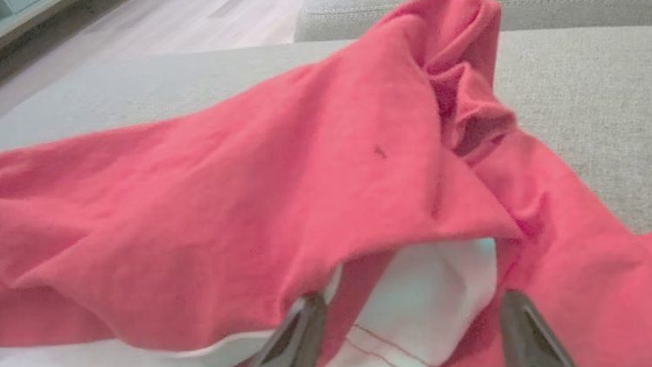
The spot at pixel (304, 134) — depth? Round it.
About 13 cm
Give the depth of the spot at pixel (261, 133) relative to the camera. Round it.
About 13 cm
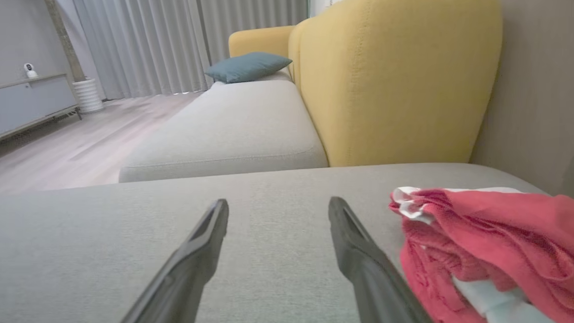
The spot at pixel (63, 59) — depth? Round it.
About 284 cm
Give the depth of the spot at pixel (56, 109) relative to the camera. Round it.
About 236 cm
